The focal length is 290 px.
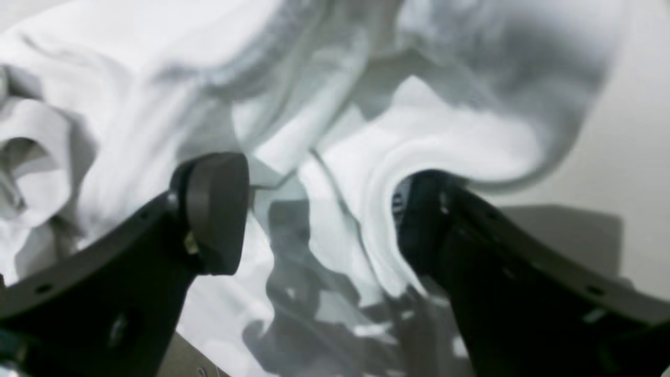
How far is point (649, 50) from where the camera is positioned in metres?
0.072

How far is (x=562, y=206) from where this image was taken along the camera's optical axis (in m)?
0.081

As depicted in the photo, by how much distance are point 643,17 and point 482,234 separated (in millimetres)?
72

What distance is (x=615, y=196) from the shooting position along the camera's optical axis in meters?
0.080

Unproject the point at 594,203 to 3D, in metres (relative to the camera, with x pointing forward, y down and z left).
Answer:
(0.083, 0.004, -0.076)

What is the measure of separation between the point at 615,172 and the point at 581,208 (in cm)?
1.3

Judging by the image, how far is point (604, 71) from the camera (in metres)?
0.073

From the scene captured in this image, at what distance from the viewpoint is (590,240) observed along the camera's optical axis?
0.084m

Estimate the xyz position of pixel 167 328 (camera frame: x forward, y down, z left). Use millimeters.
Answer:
(72, 35, 42)

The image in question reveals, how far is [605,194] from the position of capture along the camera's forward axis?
0.081m

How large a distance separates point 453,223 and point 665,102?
0.209ft

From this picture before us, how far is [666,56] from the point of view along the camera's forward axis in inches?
2.78

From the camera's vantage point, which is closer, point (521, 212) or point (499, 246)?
point (499, 246)

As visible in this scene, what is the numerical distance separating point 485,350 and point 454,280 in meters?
0.017

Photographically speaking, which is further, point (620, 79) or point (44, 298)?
point (620, 79)

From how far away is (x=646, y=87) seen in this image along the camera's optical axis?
74 millimetres

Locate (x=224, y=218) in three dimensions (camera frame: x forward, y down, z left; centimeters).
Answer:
(8.3, 0.8, 3.2)

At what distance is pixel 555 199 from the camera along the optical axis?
3.16 inches

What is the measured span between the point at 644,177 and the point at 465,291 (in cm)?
5.9

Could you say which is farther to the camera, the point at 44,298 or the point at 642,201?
the point at 642,201
